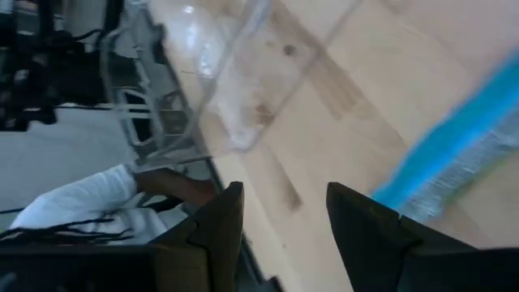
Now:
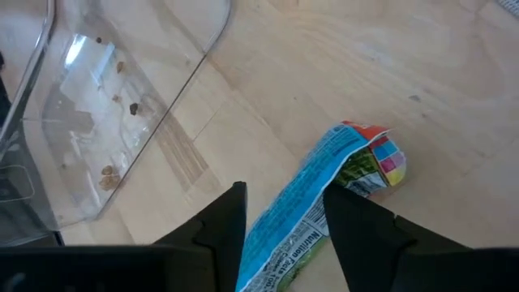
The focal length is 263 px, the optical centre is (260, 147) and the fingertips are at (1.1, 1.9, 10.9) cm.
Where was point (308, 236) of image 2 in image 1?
[493, 148]
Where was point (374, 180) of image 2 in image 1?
out of view
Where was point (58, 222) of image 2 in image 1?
[212, 153]
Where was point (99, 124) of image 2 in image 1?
[251, 69]
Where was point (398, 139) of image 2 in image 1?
out of view
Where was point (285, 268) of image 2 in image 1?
[458, 181]
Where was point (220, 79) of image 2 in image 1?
[382, 8]
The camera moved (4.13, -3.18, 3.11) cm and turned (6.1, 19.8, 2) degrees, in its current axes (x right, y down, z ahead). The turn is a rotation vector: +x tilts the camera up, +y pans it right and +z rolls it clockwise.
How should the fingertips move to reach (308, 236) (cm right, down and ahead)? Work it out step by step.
In image 1: (493, 148)
Lens distortion: small
Corrected for the turn = (493, 148) rotated by (-6.1, -19.8, -2) degrees = (366, 168)
Shift in y = 168 - 236 = -68 px
Pixels from centre = 168 - 147 = 21 px
Depth = (focal length * move down - pixels from centre * move ahead) / shift = (263 * (-3.18) - 21 * 3.11) / (-68) = (-836.34 - 65.31) / (-68) = -901.65 / (-68) = 13.3 cm
Right of the camera = (x - centre x) * depth / focal length = (308 - 260) * 13.3 / 263 = 2.4 cm
Down from the camera = (y - centre y) * depth / focal length = (236 - 147) * 13.3 / 263 = 4.5 cm
Offset = (right, down, depth) - fingertips = (2.4, 4.5, 13.3) - (1.1, 1.9, 10.9) = (1.3, 2.6, 2.4) cm
Between the fingers? no
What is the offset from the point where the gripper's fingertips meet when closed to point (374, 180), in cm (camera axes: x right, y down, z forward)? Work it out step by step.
In image 1: out of view, so can't triangulate
Depth by eye ~ 10.9 cm
Right of the camera = (x - centre x) * depth / focal length = (374 - 260) * 10.9 / 263 = 4.7 cm
Down from the camera = (y - centre y) * depth / focal length = (180 - 147) * 10.9 / 263 = 1.4 cm
Offset = (right, down, depth) - fingertips = (4.7, 1.4, 10.9) - (1.1, 1.9, 10.9) = (3.6, -0.5, 0.0) cm
Between the fingers? maybe
